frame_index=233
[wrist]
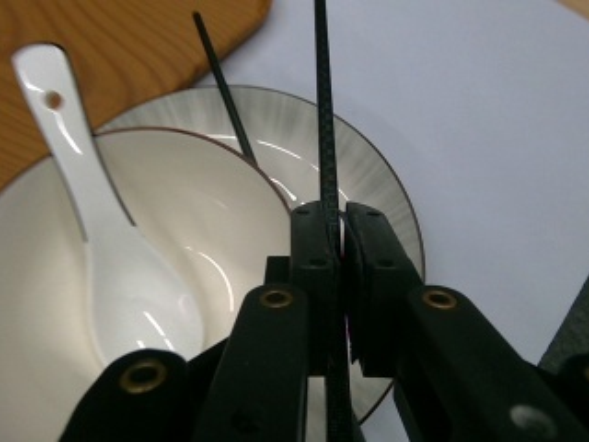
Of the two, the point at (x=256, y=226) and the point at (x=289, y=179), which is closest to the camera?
the point at (x=256, y=226)

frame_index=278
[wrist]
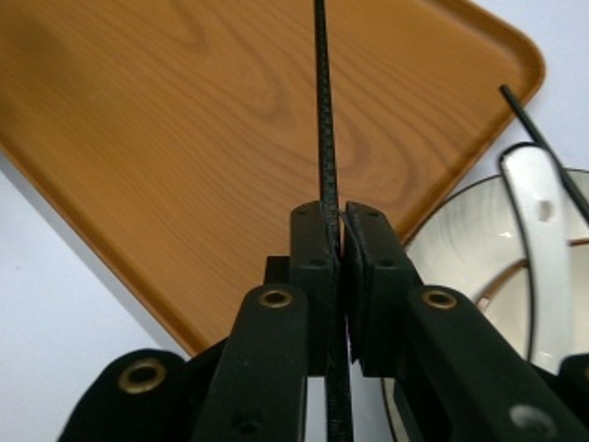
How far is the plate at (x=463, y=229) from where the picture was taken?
around 182 mm

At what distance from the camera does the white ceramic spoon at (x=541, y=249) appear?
around 115 mm

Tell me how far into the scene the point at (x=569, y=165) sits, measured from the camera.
around 223 mm

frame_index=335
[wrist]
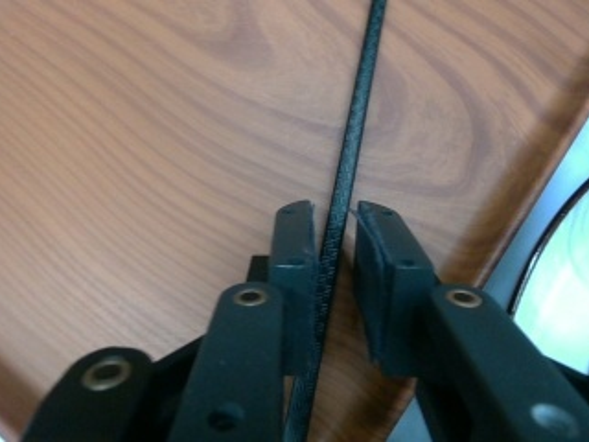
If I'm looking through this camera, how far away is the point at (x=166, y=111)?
around 123 mm

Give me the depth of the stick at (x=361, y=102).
around 123 mm

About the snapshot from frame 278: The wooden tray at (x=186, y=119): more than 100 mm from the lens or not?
yes

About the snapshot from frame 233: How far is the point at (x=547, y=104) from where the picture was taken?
around 249 mm

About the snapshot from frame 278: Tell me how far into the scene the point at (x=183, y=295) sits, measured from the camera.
around 185 mm

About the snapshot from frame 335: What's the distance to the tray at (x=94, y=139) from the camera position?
around 120 mm

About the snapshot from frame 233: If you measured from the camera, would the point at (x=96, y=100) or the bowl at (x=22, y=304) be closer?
the bowl at (x=22, y=304)

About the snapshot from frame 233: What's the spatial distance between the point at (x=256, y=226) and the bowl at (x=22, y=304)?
around 90 mm

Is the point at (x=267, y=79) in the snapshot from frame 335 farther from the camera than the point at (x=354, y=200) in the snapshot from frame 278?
no

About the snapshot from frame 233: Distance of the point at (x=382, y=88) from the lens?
around 247 mm

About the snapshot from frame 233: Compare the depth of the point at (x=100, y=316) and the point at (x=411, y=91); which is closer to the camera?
the point at (x=100, y=316)

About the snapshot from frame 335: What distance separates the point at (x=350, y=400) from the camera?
around 105 mm

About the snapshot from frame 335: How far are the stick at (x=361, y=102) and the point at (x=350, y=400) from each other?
around 86 mm

